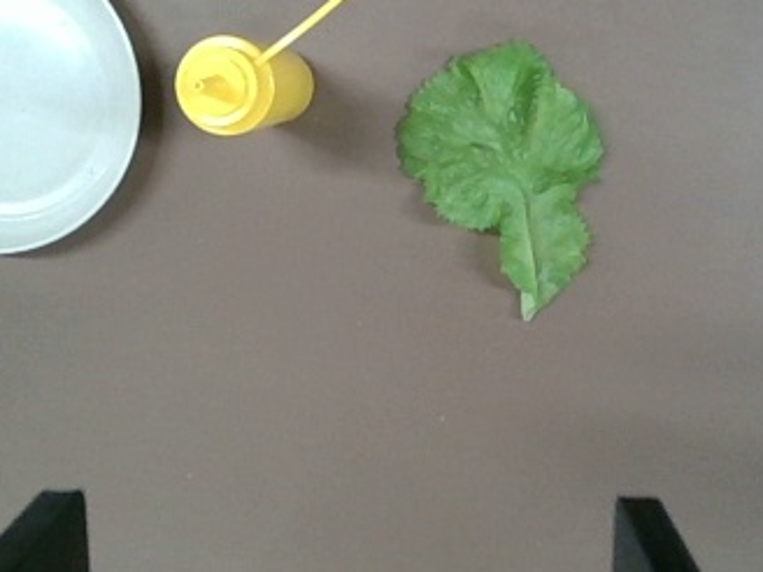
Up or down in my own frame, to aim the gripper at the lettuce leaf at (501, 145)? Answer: It's up.
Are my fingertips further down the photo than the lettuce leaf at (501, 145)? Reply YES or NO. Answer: YES.
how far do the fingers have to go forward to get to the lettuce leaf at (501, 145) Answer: About 15.4 in along the axis.
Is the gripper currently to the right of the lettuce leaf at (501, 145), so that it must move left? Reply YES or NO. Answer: NO
